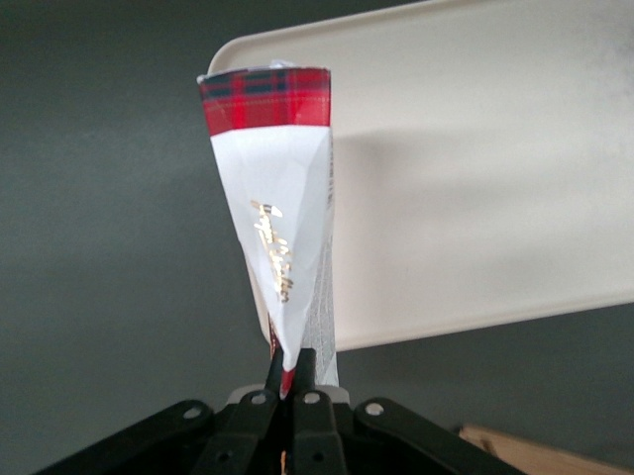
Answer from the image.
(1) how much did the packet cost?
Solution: I can't tell the packet's price from a photo.
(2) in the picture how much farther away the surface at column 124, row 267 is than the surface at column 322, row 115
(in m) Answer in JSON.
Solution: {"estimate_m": 0.217}
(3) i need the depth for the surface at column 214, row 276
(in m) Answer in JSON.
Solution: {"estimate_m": 0.340}
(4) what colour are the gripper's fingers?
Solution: Black
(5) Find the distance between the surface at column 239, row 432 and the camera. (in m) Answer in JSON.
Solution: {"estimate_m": 0.095}
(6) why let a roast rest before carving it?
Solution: Resting lets the juices settle back into the meat, so less runs out when you cut it.
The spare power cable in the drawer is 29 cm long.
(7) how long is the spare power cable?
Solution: 29 cm
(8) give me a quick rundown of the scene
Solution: A black gripper is at the bottom of the view, with a white packet that has a tartan band and shiny gold lettering at its fingertips. Behind it is a pale tray on a dark grey surface. A bit of something wooden shows at the lower right.
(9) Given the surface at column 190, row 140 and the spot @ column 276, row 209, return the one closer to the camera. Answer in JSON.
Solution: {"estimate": "spot @ column 276, row 209"}
